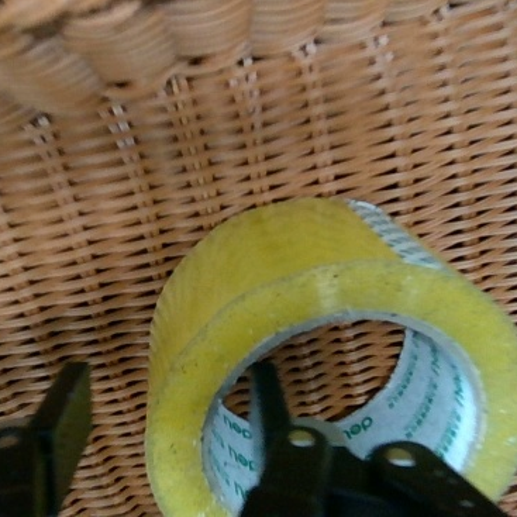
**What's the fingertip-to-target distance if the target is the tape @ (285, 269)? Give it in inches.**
Approximately 2.3 in

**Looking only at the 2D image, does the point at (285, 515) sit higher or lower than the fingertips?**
Lower

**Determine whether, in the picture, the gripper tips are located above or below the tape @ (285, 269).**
Below

